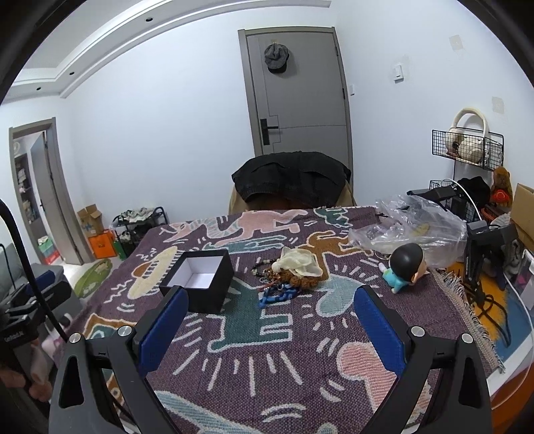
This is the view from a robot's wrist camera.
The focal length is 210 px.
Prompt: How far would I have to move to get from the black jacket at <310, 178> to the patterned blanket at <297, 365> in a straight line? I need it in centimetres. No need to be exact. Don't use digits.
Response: Seventy centimetres

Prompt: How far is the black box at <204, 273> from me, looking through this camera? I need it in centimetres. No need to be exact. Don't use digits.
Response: Forty-three centimetres

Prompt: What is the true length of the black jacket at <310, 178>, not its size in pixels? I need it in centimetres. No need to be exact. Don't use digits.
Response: Forty-seven centimetres

